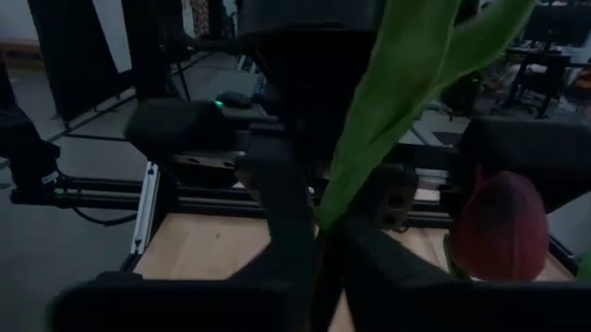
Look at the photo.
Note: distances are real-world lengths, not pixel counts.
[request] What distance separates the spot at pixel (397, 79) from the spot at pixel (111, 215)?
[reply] 59.1 cm
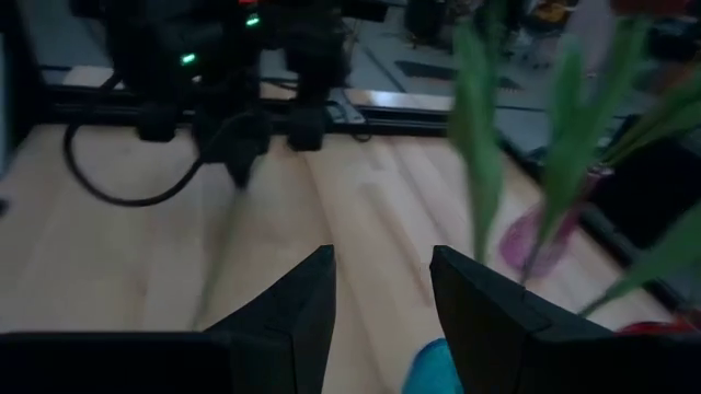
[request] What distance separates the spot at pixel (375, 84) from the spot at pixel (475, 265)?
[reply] 293.2 cm
